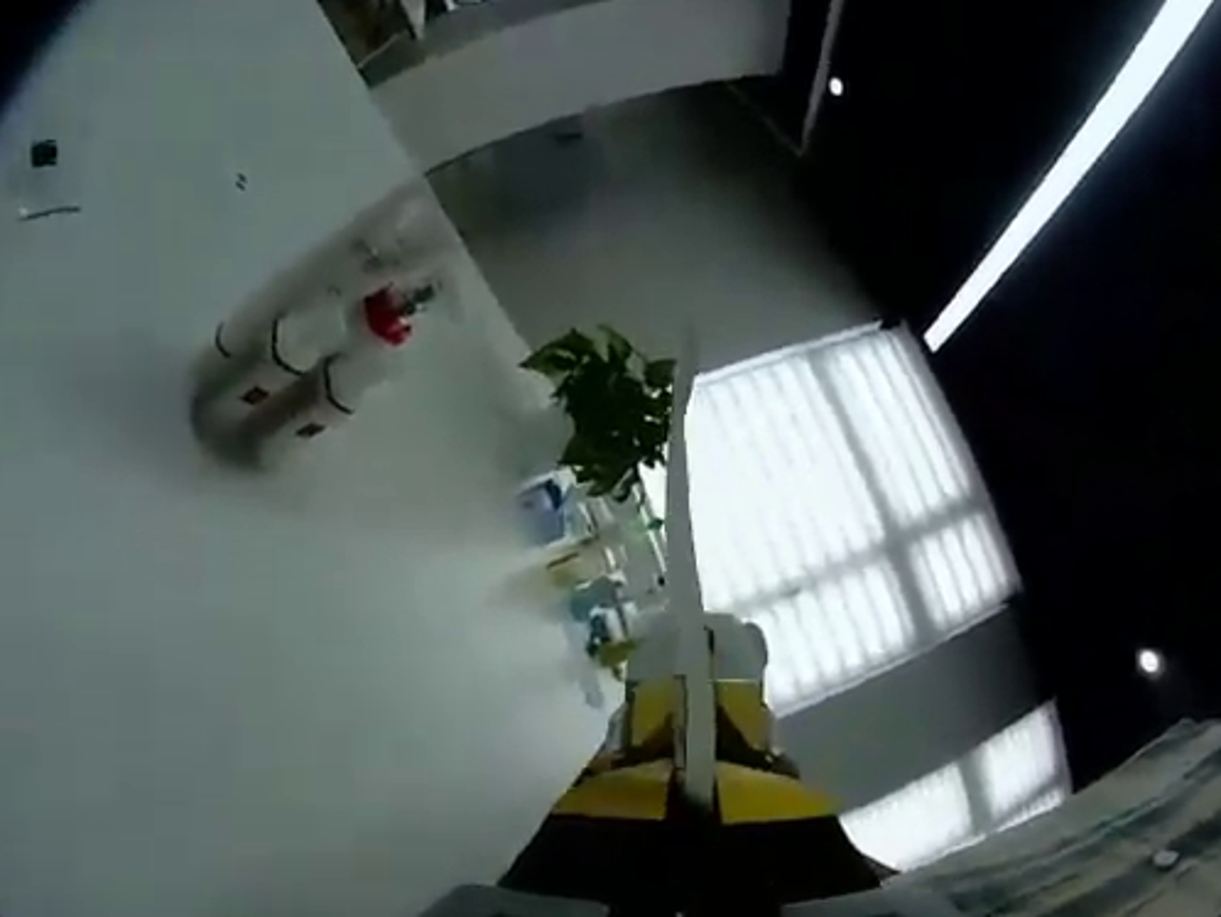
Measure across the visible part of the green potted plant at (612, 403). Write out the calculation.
Actual size ≈ 32.7 cm
Edges: (586, 333), (639, 471)
Size in the image = √((639 - 586)² + (471 - 333)²) = 148 px
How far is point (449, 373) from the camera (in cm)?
71.6
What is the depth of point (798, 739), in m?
2.356
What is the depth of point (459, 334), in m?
0.840
